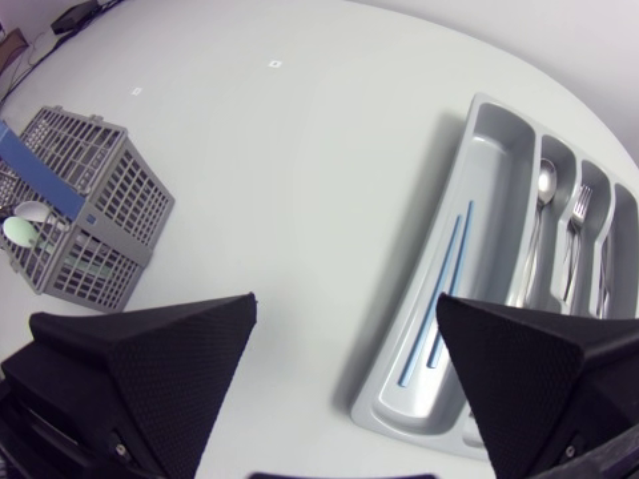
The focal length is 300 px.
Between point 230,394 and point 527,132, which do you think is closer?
point 230,394

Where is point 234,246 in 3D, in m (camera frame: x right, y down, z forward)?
(-0.082, 0.008, 0.286)

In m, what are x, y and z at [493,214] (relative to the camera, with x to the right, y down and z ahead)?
(0.188, -0.025, 0.290)

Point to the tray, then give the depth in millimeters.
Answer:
[396, 387], 233 millimeters

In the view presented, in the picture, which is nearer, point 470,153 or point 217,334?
point 217,334

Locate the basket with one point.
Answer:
(76, 220)

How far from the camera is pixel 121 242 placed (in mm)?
226

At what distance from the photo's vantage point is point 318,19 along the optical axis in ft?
1.437

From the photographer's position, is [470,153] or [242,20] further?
[242,20]

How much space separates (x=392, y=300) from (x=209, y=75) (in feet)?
1.305

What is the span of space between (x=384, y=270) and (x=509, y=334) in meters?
0.215

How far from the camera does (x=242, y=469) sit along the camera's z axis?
209mm

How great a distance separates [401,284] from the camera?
26.9 centimetres

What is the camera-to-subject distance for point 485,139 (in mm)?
322

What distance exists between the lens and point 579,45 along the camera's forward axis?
1.040 feet

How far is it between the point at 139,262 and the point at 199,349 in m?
0.241

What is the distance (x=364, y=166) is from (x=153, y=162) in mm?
256

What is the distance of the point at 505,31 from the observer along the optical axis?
0.393 metres

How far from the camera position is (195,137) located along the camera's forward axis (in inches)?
13.34
